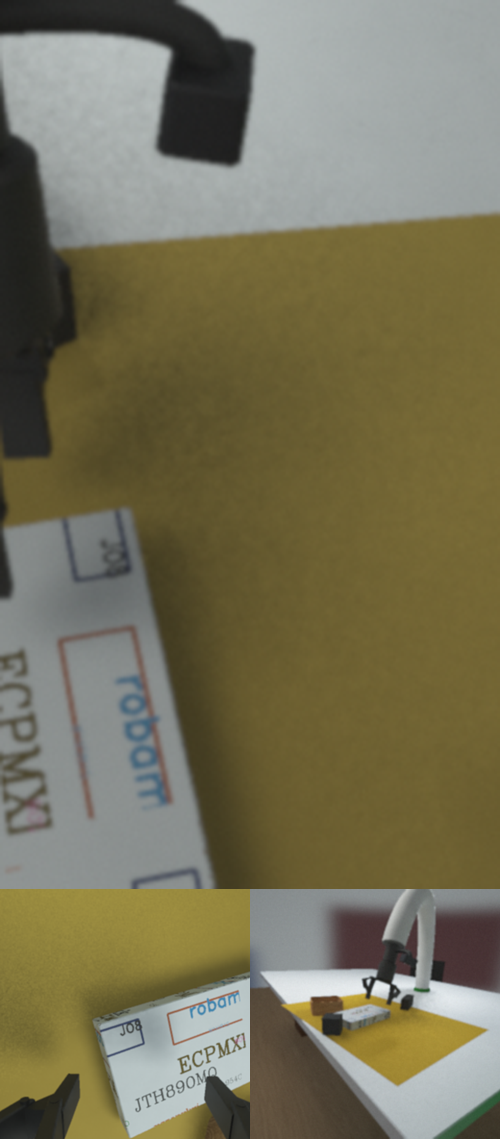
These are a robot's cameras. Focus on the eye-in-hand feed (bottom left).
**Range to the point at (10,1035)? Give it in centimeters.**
15.7 cm

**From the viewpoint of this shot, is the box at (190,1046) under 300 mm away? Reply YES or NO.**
YES

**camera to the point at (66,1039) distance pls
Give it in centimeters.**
16.9 cm

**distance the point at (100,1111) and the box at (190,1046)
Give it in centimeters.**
9.4 cm

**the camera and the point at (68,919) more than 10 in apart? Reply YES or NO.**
NO

